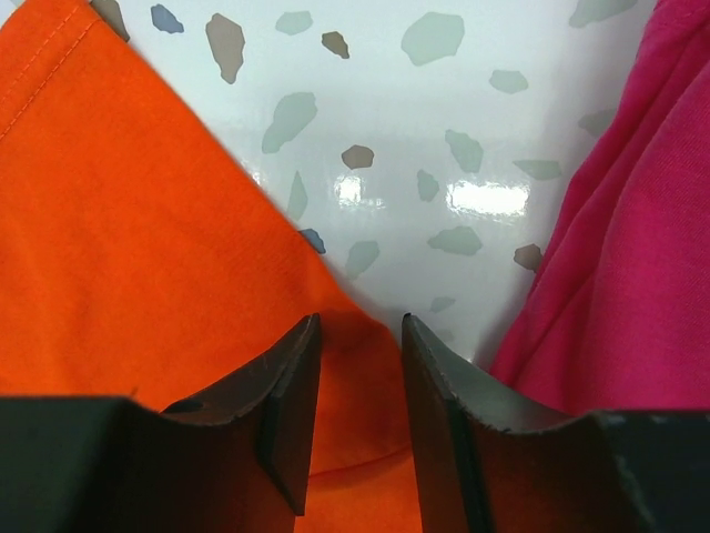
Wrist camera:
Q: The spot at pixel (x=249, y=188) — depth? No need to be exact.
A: Approximately 0.15m.
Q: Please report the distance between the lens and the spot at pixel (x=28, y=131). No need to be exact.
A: Roughly 0.15m from the viewpoint.
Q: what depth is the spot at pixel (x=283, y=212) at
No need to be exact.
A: The spot at pixel (x=283, y=212) sits about 0.15m away.
